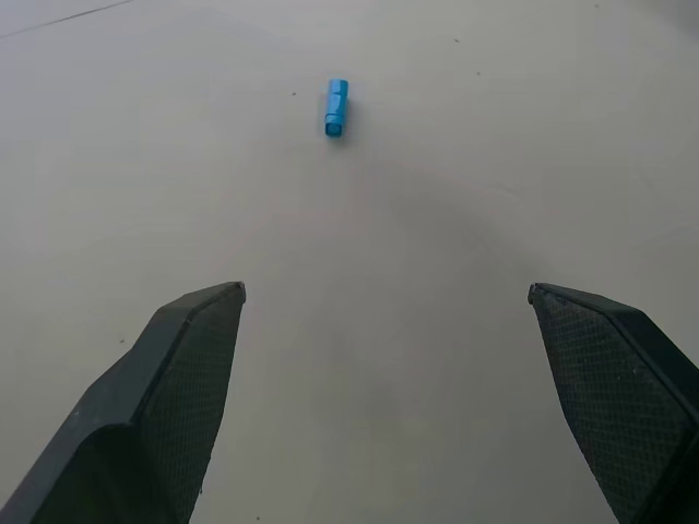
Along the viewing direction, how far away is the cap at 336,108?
21.0 cm

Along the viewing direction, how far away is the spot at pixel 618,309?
7.4 cm

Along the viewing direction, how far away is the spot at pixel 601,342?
7.4 cm

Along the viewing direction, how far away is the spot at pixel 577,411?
8.2 cm

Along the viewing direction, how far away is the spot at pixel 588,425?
7.8 cm

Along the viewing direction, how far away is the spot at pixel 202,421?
7.4 cm

